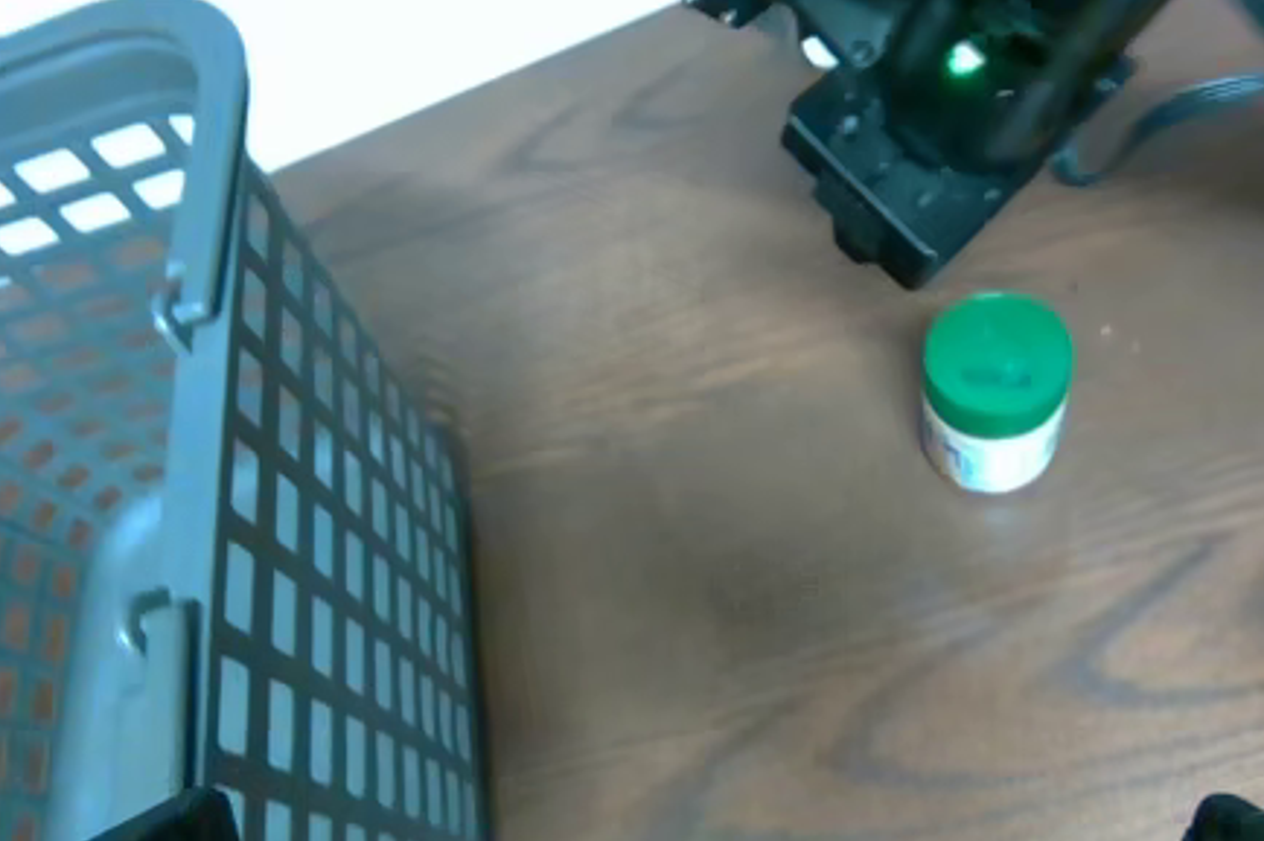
The estimated width of the small container is 2.4 inches.
The distance between the lens and the grey basket is 10.0 inches.
Seen from the camera, the small container lies at a depth of 16.6 inches.
